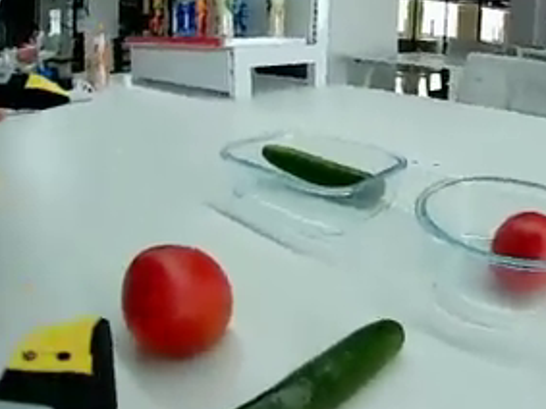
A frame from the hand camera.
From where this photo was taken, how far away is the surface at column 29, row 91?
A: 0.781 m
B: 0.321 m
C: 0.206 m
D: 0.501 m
B: 0.321 m
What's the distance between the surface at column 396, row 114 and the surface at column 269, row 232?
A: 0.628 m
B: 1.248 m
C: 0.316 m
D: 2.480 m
A: 0.628 m
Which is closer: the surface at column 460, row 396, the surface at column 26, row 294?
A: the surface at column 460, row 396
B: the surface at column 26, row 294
A: the surface at column 460, row 396
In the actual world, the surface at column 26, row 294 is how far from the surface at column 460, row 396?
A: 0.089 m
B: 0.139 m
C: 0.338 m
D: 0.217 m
C: 0.338 m
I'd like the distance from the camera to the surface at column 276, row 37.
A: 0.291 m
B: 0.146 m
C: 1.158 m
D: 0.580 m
C: 1.158 m
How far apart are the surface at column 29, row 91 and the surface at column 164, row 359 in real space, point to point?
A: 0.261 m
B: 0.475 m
A: 0.261 m
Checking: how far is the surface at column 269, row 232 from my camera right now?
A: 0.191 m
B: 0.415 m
B: 0.415 m
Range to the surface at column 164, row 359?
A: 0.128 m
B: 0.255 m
B: 0.255 m
